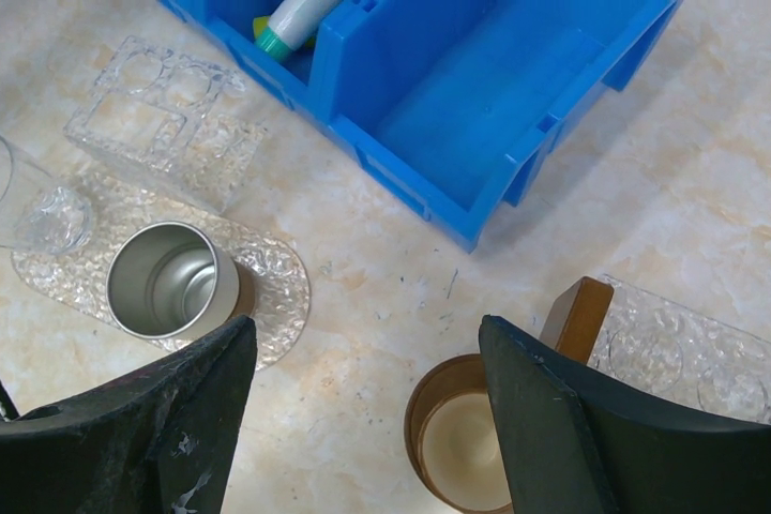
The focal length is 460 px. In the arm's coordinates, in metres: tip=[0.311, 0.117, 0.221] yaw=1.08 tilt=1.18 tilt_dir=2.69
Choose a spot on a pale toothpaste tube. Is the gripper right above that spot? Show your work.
Pale toothpaste tube: at (296, 20)
Spot straight below the gripper: (403, 372)
Offset right in the picture ≈ -0.080 m
Offset up in the picture ≈ 0.276 m
Picture right, in the arm's axes = (cos(yaw), sin(yaw)) = (cos(1.08), sin(1.08)) = (0.471, 0.882)
Picture up, in the arm's axes = (-sin(yaw), cos(yaw)) = (-0.882, 0.471)
Move = offset right * picture right + offset up * picture up = -0.080 * (0.471, 0.882) + 0.276 * (-0.882, 0.471) = (-0.281, 0.059) m
Goal = tip + move = (0.311, 0.117) + (-0.281, 0.059) = (0.030, 0.176) m
Distance to move = sqrt((-0.281)^2 + 0.059^2) = 0.287 m
Lined up (within 0.02 m)? 0.287 >= 0.02, so no
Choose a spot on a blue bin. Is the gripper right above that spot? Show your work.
Blue bin: at (447, 86)
Spot straight below the gripper: (403, 372)
Offset right in the picture ≈ 0.043 m
Offset up in the picture ≈ 0.241 m
Picture right, in the arm's axes = (cos(yaw), sin(yaw)) = (cos(1.08), sin(1.08)) = (0.471, 0.882)
Picture up, in the arm's axes = (-sin(yaw), cos(yaw)) = (-0.882, 0.471)
Move = offset right * picture right + offset up * picture up = 0.043 * (0.471, 0.882) + 0.241 * (-0.882, 0.471) = (-0.192, 0.151) m
Goal = tip + move = (0.311, 0.117) + (-0.192, 0.151) = (0.119, 0.268) m
Distance to move = sqrt((-0.192)^2 + 0.151^2) = 0.244 m
Lined up (within 0.02 m)? 0.244 >= 0.02, so no
